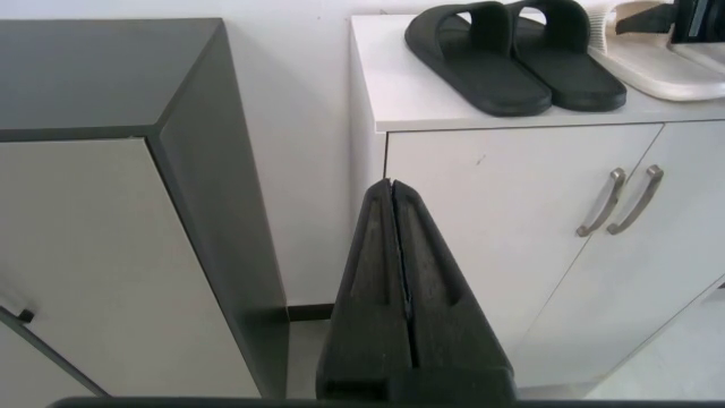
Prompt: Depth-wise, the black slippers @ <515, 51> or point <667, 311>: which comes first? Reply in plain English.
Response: The black slippers @ <515, 51> and point <667, 311> differ in depth, and the closer of them is the black slippers @ <515, 51>.

